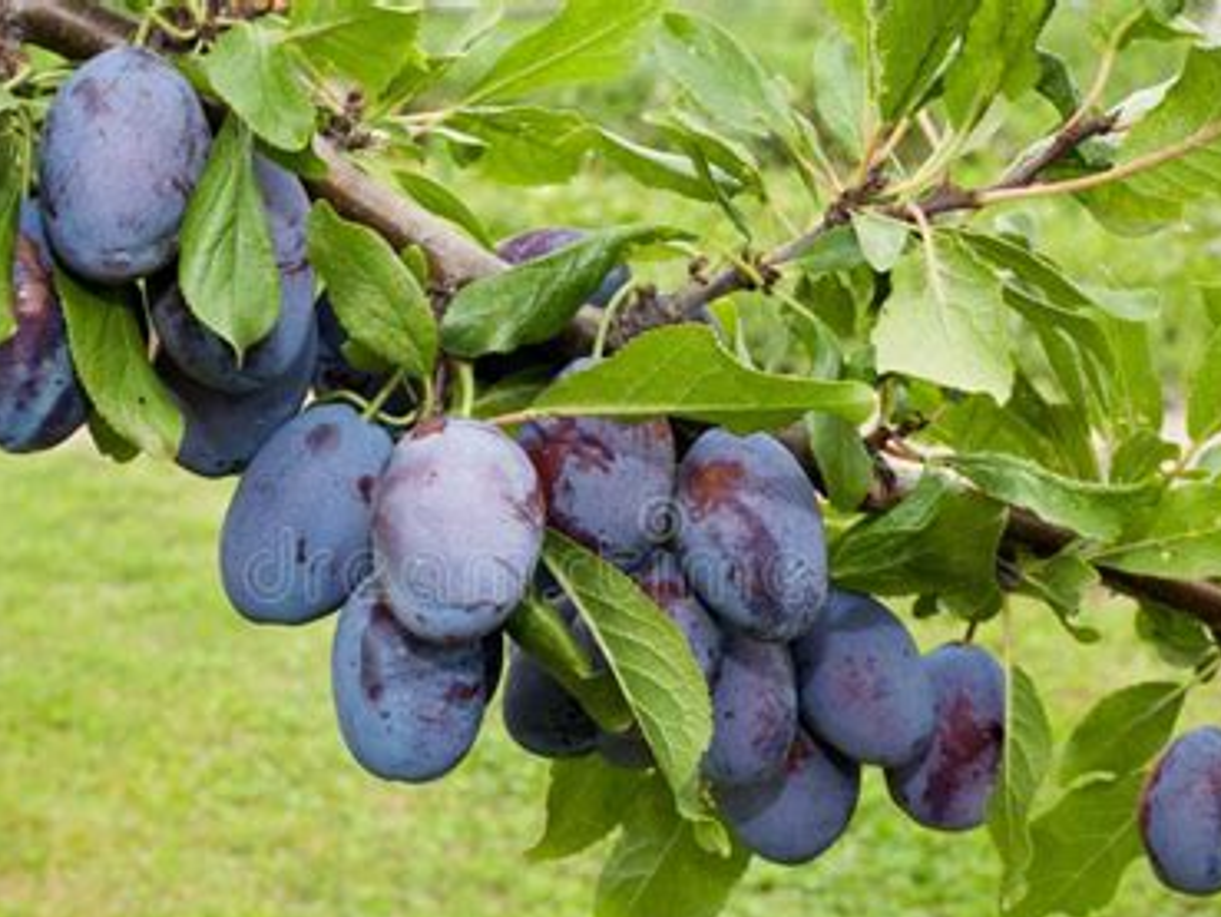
What depth would a depth sensor at the camera report for the blue plum seen at <24, 362>, in millimeters? Roughly is fine.
Answer:
633mm
How far back from the lens is the green leaf seen at <696, 385>, in millimeters? Roughly is fine.
Answer:
610mm
